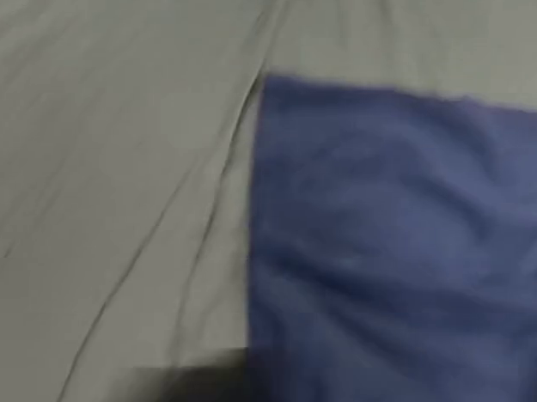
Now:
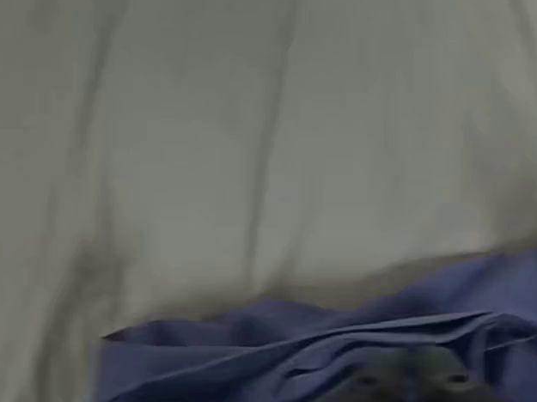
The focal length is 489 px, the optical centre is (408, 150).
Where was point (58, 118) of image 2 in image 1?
[421, 147]
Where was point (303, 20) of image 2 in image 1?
out of view
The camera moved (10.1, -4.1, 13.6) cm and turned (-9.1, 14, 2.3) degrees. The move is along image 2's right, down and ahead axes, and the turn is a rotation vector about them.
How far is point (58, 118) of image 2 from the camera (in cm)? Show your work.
Match in image 1: (421, 147)
Lens distortion: too large to triangulate
Estimated depth ≈ 20.9 cm
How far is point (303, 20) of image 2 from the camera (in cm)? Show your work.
Match in image 1: out of view, so can't triangulate
Estimated depth ≈ 32.3 cm
